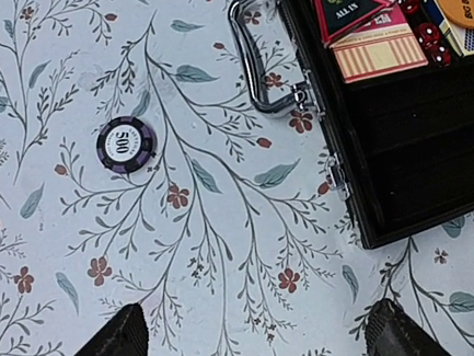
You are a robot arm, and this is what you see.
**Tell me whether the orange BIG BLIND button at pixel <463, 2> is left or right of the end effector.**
right

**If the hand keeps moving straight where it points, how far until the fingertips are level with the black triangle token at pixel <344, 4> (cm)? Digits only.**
19.9

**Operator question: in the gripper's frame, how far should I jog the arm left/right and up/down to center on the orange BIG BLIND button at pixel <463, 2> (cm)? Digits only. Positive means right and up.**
(+15.8, +7.3)

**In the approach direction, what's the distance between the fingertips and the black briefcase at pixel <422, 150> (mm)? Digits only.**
136

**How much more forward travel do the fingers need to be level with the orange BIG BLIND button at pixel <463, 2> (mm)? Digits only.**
194

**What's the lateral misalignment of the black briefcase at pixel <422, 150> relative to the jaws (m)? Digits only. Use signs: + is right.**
+0.109

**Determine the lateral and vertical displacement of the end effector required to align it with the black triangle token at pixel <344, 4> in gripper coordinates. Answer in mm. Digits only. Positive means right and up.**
(+64, +62)

